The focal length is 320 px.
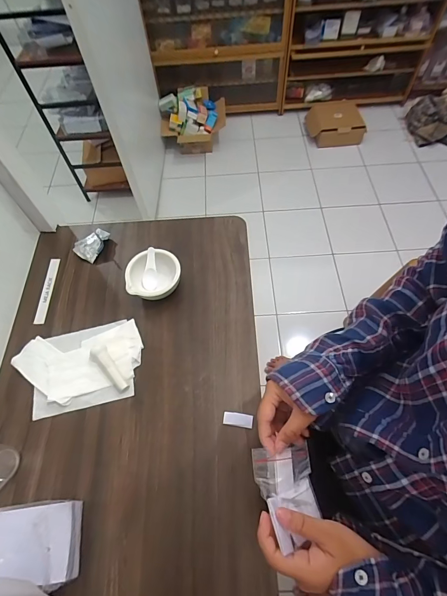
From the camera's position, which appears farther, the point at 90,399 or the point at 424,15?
the point at 424,15

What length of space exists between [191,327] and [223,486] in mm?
255

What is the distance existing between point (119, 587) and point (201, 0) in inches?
91.27

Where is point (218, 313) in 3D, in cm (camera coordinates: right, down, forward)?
(-0.9, 2.8, 58.9)

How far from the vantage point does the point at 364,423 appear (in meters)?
0.332

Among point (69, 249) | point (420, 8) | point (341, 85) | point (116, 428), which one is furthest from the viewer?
point (341, 85)

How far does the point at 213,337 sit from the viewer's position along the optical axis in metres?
0.568

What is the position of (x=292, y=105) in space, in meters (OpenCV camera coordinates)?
(0.454, -1.268, 2.110)

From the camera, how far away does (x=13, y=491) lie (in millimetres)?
467

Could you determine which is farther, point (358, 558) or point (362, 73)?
point (362, 73)

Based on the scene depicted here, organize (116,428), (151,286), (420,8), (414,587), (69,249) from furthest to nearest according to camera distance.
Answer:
1. (420,8)
2. (69,249)
3. (151,286)
4. (116,428)
5. (414,587)

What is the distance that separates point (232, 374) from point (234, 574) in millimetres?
260

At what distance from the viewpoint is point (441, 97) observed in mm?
1968

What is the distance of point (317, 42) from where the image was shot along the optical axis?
6.113 ft

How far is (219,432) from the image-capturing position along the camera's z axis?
19.43 inches

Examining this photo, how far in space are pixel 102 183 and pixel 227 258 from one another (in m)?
1.352

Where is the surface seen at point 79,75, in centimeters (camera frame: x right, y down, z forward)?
(-67.2, -104.0, 149.9)

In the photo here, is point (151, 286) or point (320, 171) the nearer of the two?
point (151, 286)

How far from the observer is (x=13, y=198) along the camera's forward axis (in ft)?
2.016

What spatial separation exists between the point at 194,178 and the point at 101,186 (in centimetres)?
51.3

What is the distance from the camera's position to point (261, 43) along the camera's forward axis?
1.781 meters

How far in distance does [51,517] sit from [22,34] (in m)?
1.578

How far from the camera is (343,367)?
1.121ft
